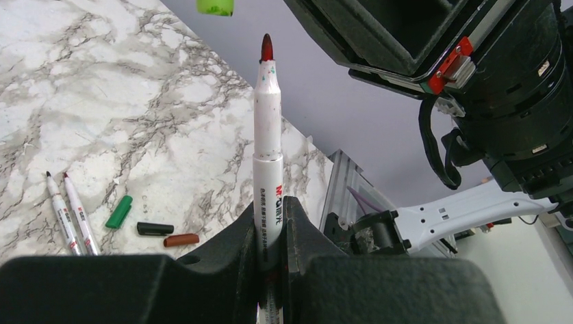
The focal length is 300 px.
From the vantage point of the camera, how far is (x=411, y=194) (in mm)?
786

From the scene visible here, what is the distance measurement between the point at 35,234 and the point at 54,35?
277 mm

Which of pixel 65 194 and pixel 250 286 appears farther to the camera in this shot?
pixel 65 194

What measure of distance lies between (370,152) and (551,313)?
1.940m

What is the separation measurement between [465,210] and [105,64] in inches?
21.79

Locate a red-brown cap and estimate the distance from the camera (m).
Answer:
(180, 239), 0.361 m

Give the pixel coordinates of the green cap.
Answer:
(215, 6)

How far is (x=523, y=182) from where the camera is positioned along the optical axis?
0.195 metres

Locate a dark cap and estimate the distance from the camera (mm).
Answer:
[154,229], 346 mm

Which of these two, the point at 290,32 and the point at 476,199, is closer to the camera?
the point at 476,199

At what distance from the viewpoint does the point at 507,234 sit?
2.100 meters

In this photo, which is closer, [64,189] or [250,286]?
[250,286]

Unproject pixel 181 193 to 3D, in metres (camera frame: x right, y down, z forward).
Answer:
(-0.143, 0.043, 0.405)

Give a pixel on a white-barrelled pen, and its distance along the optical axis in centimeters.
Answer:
(268, 129), 9.2 centimeters

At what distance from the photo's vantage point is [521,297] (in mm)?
1861

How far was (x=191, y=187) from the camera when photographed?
419 mm

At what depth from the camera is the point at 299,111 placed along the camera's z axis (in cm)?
72.0

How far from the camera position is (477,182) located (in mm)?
683

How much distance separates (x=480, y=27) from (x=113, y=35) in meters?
0.522

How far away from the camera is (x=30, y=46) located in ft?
1.210

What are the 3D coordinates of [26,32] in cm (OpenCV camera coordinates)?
(-32.8, -16.3, 37.5)
